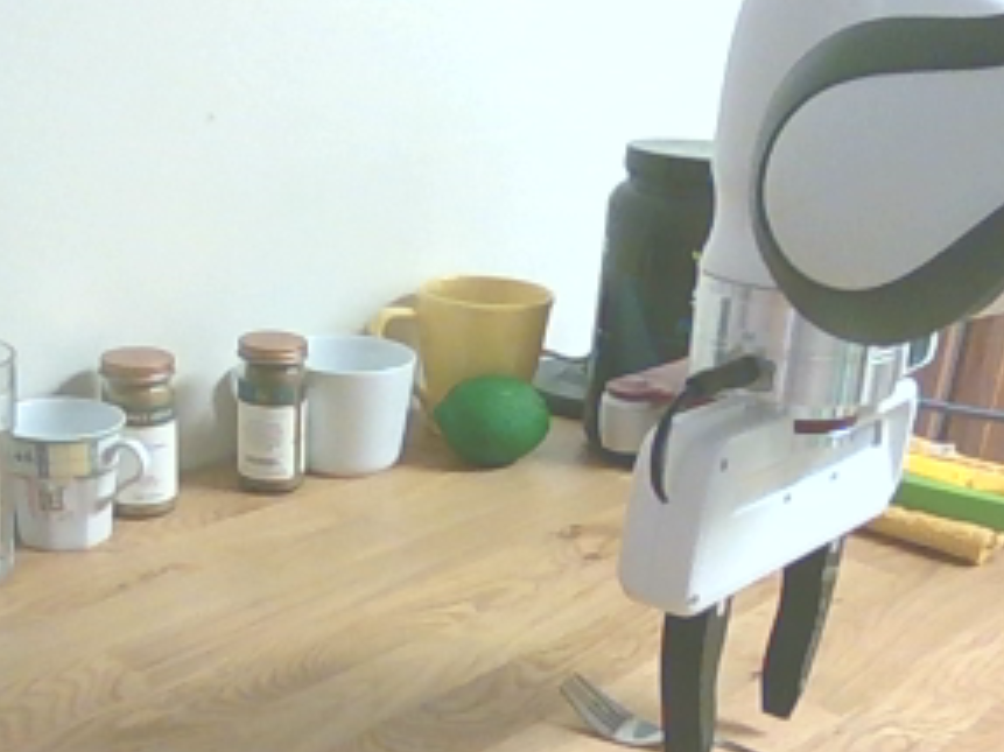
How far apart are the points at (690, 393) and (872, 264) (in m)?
0.116
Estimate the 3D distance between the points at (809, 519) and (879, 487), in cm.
7.1
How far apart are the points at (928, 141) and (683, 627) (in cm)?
24.6
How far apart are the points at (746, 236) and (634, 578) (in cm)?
14.5
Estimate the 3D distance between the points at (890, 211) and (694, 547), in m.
0.164
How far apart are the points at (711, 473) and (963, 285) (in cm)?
13.6
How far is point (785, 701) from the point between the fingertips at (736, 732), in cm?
4.0
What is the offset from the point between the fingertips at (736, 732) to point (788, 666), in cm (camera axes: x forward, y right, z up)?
1.6, 3.0, 3.1
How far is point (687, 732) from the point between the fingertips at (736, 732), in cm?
5.4
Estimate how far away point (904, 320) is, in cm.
42.9
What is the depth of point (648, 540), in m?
0.545
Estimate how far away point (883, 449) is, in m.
0.646
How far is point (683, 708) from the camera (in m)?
0.612
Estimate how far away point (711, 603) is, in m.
0.577
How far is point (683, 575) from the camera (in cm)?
53.9
